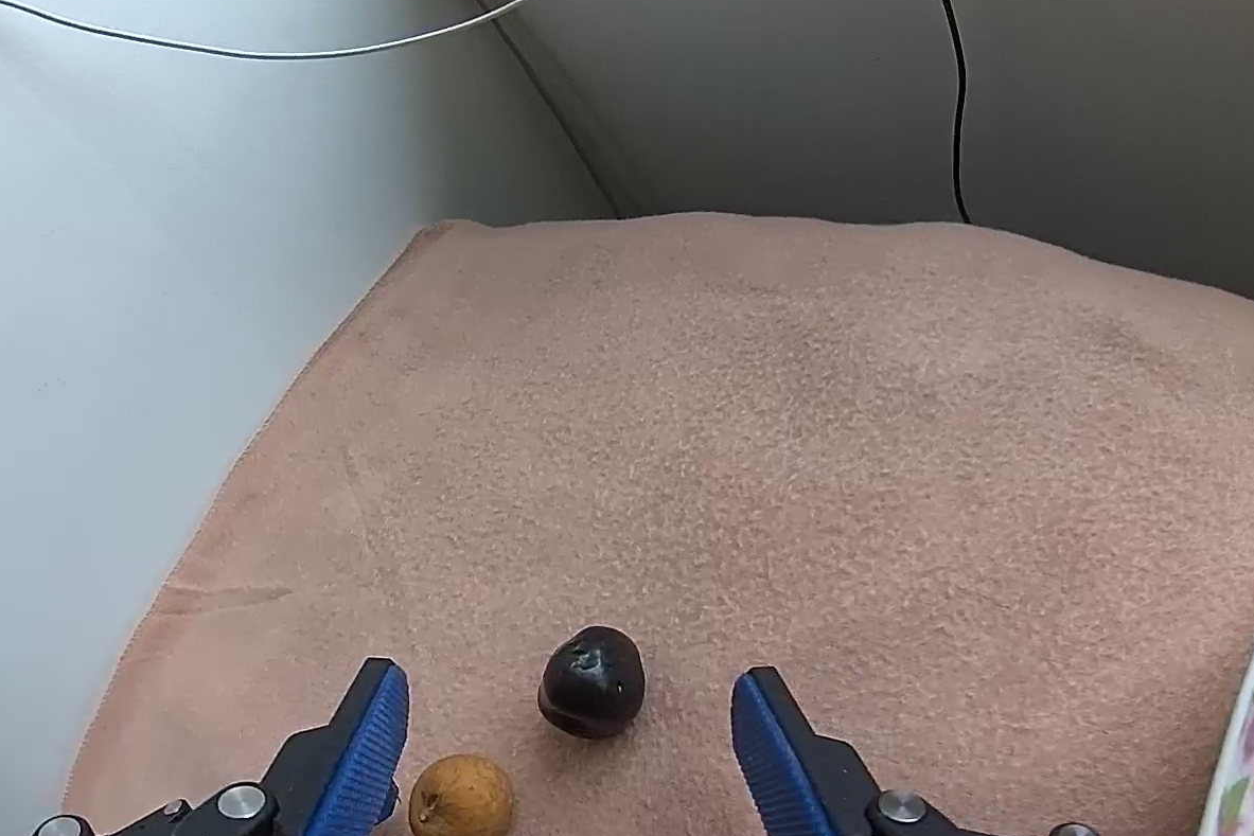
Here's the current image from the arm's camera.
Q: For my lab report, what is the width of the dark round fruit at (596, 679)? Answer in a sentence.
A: To grasp the dark round fruit at (596, 679), the gripper must open about 23 millimetres.
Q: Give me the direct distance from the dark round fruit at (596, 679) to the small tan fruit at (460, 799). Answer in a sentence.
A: The straight-line distance between the dark round fruit at (596, 679) and the small tan fruit at (460, 799) is 44 millimetres.
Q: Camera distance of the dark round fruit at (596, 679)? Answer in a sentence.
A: The image puts the dark round fruit at (596, 679) at a depth of 140 millimetres.
